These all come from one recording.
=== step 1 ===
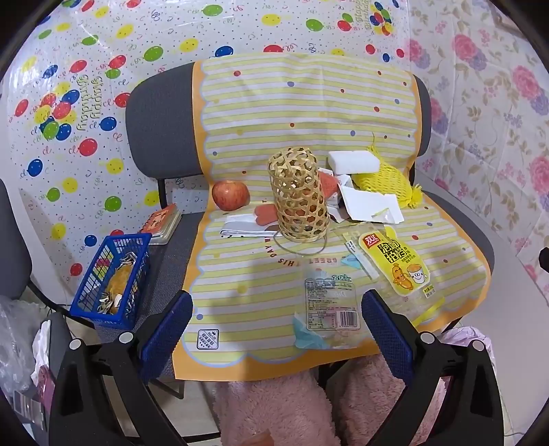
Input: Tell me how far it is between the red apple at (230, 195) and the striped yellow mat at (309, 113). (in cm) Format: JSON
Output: {"result_cm": 24.7}
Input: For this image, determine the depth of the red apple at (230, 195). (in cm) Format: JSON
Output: {"result_cm": 43.9}
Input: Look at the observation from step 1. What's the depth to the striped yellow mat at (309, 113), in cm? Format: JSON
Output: {"result_cm": 40.2}
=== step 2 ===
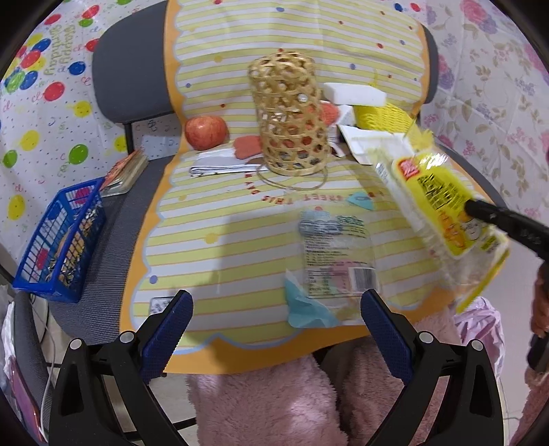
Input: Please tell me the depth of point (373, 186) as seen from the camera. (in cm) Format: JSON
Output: {"result_cm": 24.6}
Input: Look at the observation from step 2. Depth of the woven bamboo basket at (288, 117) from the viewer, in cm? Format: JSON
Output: {"result_cm": 18.8}
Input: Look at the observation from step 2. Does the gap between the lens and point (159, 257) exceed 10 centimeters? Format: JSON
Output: {"result": true}
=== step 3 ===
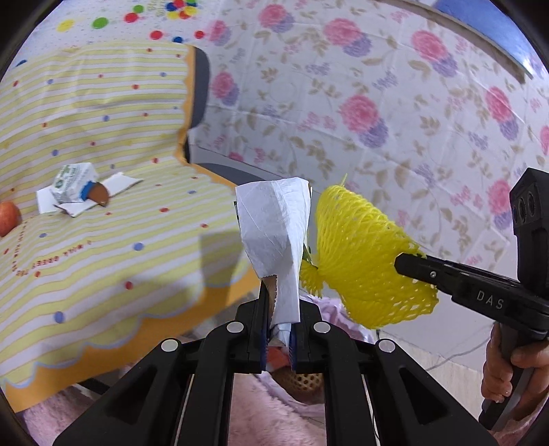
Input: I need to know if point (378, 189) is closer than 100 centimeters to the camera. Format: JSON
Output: {"result": true}
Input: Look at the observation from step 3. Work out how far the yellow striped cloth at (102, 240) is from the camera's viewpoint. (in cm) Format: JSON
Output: {"result_cm": 20.2}
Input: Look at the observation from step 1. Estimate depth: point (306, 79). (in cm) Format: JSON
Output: {"result_cm": 36.6}
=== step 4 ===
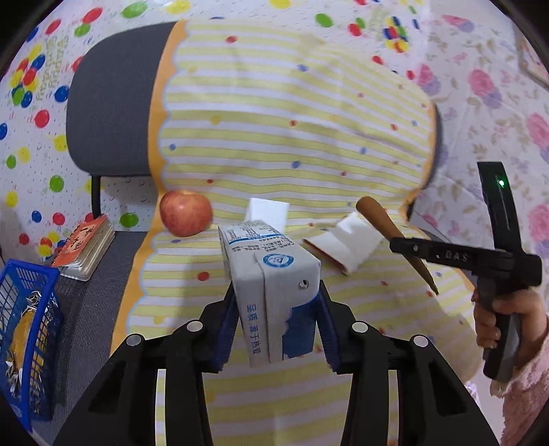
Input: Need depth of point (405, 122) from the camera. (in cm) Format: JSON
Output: {"result_cm": 33.3}
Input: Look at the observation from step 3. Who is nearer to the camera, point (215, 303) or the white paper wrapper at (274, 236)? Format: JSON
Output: {"result": "white paper wrapper at (274, 236)"}
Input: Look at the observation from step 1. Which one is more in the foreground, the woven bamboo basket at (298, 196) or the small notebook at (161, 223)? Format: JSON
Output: {"result": "woven bamboo basket"}
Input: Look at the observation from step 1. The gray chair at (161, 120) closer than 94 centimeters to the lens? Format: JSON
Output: {"result": true}
